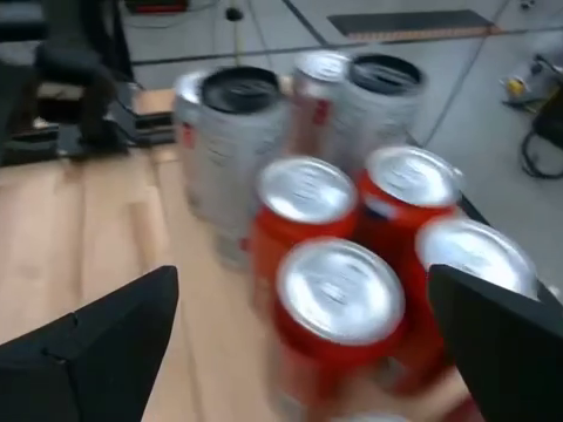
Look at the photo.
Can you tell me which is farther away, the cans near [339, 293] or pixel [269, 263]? pixel [269, 263]
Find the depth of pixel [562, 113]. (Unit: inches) 82.5 inches
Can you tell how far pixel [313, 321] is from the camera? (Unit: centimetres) 16.8 centimetres
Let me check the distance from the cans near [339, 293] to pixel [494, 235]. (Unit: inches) 3.9 inches
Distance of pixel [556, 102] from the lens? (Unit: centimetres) 209.9 centimetres
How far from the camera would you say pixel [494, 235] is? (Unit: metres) 0.211 metres
